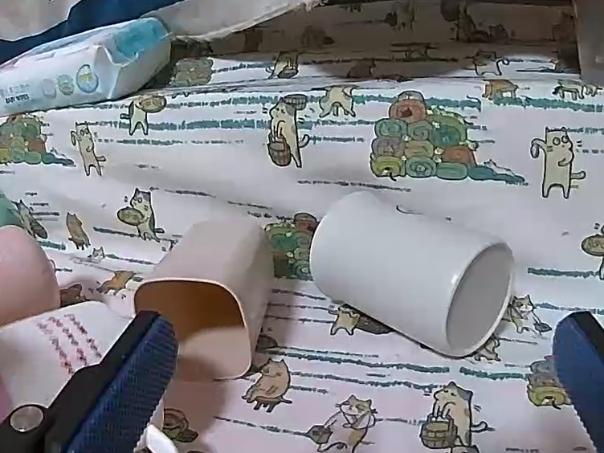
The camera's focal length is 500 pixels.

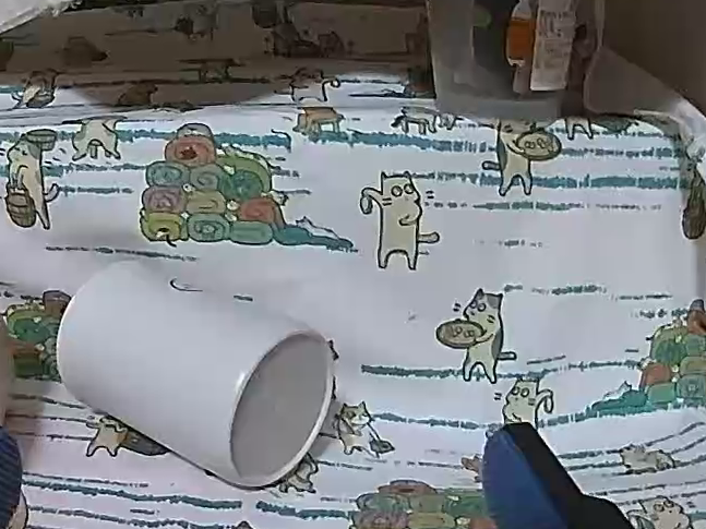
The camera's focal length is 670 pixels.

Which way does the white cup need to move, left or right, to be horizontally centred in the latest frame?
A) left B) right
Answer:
B
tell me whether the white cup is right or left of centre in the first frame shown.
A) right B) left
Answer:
A
